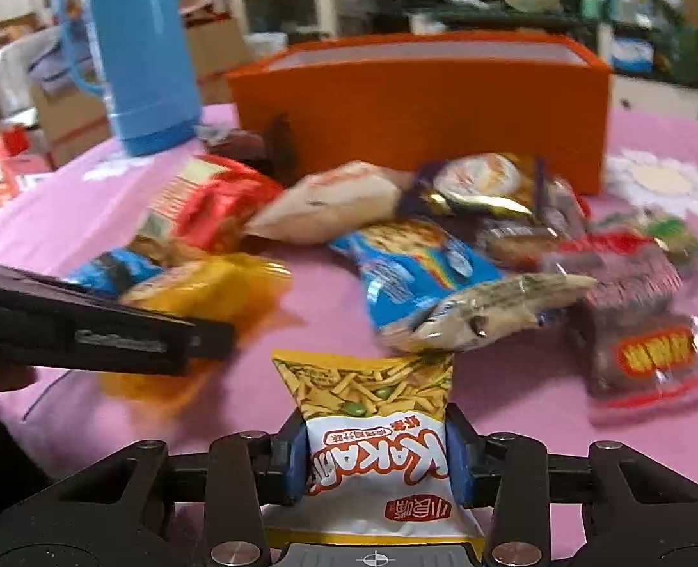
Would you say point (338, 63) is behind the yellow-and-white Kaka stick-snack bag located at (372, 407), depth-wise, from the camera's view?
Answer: yes
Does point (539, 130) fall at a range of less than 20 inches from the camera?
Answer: yes
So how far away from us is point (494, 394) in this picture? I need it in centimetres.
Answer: approx. 19.3 centimetres
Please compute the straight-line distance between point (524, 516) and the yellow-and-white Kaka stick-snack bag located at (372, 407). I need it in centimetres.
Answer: approx. 6.6 centimetres
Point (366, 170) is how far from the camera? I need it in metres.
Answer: approx. 0.271 metres
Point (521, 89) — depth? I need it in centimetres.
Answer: approx. 29.2 centimetres
